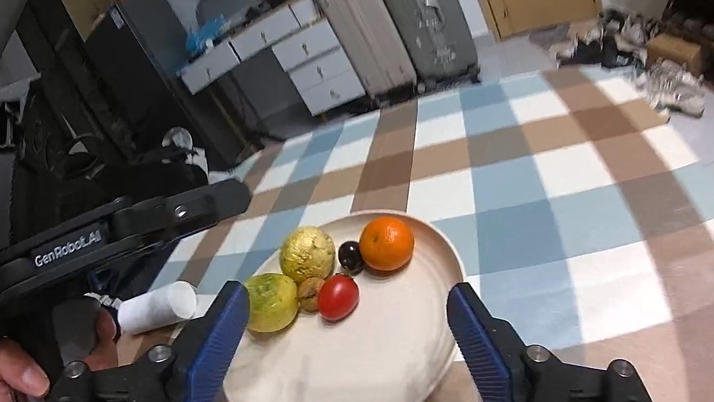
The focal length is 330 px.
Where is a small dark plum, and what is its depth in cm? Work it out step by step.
Pixel: (349, 254)
Edges: (345, 242), (355, 275)
Apparent size = √((355 − 345)² + (275 − 242)²) = 34 px
Actual size ≈ 2.9 cm
Depth = focal length × actual size ÷ apparent size = 330 × 2.9 ÷ 34 = 28.1 cm
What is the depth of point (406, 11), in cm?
144.1
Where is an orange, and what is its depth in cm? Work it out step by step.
Pixel: (386, 243)
Edges: (373, 219), (399, 271)
Apparent size = √((399 − 373)² + (271 − 219)²) = 58 px
Actual size ≈ 4.6 cm
Depth = focal length × actual size ÷ apparent size = 330 × 4.6 ÷ 58 = 26.2 cm
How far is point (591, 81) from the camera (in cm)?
32.4
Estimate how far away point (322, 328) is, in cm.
25.0
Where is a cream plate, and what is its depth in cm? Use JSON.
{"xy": [450, 259], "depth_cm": 22.1}
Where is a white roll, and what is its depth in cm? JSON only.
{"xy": [158, 306], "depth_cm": 32.1}
